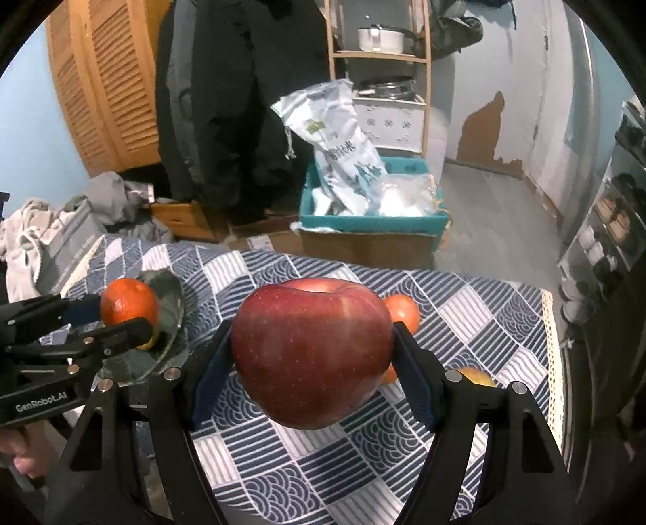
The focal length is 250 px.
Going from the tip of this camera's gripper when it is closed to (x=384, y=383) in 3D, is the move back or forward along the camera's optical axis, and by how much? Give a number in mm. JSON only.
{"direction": "forward", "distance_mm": 145}

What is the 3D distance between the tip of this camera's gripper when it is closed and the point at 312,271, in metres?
0.28

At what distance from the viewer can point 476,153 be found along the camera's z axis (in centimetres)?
129.1

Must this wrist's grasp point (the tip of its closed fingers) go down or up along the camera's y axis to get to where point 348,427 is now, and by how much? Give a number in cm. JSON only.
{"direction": "down", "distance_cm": 17.5}

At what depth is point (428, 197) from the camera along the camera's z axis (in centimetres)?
50.5

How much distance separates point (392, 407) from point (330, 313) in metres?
0.27

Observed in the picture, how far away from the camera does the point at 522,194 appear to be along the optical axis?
3.716ft

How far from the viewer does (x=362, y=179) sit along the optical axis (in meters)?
0.57

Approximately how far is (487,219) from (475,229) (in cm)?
13.9

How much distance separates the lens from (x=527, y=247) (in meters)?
0.86

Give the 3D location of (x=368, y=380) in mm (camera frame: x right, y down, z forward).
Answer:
(23, 48, 91)

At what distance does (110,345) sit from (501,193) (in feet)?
5.57

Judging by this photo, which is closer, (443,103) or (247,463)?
(247,463)

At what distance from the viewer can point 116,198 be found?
73.2cm

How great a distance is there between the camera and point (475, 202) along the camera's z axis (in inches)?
43.57

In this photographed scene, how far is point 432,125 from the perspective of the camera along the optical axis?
2.866 feet

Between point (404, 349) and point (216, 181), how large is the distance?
66.3cm

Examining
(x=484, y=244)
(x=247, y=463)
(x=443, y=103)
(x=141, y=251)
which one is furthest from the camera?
(x=484, y=244)

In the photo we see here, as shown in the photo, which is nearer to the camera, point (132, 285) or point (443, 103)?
point (132, 285)

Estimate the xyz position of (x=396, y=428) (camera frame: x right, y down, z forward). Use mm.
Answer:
(108, 215, 255)

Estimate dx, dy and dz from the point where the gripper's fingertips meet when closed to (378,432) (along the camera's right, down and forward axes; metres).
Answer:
(0.082, 0.181, 0.126)

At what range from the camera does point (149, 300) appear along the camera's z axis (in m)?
0.14

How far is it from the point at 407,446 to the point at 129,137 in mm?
1184

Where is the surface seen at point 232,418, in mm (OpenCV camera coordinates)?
(-107, 208, 271)

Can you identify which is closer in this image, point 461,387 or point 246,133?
point 461,387

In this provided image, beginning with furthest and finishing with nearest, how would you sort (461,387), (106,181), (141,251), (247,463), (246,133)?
(106,181) → (246,133) → (141,251) → (247,463) → (461,387)

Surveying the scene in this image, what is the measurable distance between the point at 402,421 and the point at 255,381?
27.2 centimetres
